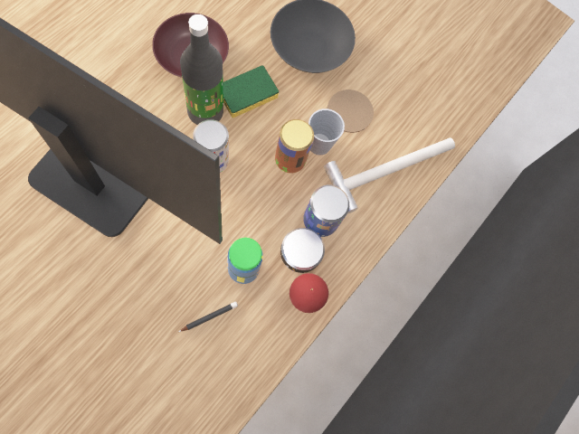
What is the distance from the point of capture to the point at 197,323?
1.052m

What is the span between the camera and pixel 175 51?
122.2cm

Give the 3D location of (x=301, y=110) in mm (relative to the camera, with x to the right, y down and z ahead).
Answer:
(26, -230, 1216)

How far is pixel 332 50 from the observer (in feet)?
4.139

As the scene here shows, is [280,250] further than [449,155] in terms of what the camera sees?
No

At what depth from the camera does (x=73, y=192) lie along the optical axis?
3.612 feet

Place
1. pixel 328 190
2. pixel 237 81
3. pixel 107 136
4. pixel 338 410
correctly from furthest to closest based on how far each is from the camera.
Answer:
pixel 338 410, pixel 237 81, pixel 328 190, pixel 107 136

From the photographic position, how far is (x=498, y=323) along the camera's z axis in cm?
98.1

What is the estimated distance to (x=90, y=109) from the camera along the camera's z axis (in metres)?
0.725

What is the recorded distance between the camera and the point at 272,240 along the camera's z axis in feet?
3.688

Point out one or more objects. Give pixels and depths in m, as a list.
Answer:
- sponge [249,91]: 1.185 m
- jar [244,260]: 0.971 m
- bottle [202,74]: 0.995 m
- can [326,210]: 1.038 m

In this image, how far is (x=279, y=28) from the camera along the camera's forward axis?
1.237 m

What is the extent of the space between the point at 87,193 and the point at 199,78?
1.072 feet

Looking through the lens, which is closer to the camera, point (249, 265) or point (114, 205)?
point (249, 265)

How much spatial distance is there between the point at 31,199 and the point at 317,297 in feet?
1.926

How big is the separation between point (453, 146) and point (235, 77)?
48.7cm

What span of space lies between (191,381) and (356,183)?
503mm

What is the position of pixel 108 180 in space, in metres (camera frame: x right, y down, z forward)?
(-0.359, -0.073, 1.115)
